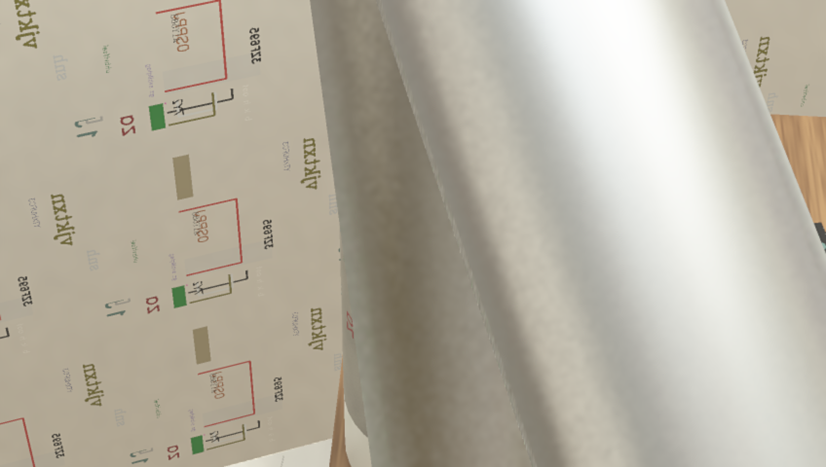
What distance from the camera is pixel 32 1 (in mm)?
1058

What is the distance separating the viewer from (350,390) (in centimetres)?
83.1

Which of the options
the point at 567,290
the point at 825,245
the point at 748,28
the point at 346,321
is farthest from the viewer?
the point at 748,28

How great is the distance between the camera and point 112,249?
1.22 metres

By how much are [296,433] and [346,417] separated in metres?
0.58

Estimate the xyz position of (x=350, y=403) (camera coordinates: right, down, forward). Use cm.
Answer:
(-3.0, 8.0, 83.8)

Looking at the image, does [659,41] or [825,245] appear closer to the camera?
[659,41]

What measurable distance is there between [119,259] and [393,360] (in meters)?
0.73

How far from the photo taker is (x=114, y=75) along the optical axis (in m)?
1.12

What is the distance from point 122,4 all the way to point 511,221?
2.504 ft

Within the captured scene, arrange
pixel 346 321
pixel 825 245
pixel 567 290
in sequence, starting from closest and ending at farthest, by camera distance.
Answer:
pixel 567 290, pixel 346 321, pixel 825 245

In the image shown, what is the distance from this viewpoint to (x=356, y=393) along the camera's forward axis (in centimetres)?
82.4

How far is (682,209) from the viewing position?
1.131 feet

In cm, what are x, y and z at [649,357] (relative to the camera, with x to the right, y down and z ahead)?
(4.5, 2.4, 33.8)

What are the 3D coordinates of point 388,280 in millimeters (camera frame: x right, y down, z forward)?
(-7, 14, 511)

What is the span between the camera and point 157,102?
1.14 metres

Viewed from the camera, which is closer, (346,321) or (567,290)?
(567,290)

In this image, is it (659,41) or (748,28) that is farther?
(748,28)

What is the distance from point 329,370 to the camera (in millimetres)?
1390

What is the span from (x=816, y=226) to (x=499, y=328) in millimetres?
573

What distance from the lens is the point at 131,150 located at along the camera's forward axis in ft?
3.82

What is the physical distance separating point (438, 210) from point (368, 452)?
1.231 ft

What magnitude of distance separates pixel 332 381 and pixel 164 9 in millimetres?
408
